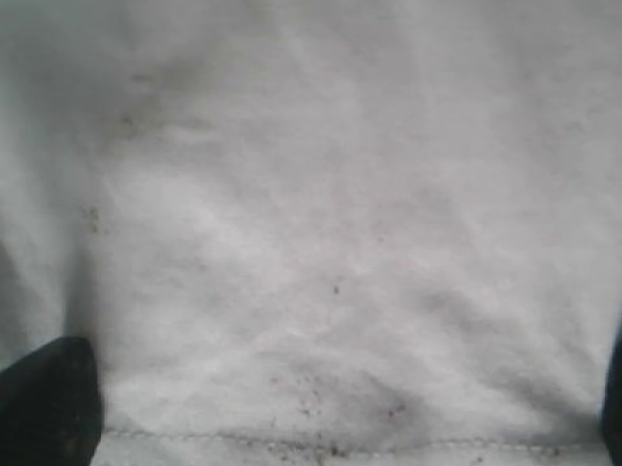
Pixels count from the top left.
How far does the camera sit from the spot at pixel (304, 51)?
9.9cm
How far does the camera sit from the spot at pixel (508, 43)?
9.4cm
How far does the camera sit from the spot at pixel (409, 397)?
11.2cm
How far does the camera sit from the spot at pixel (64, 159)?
10.8cm
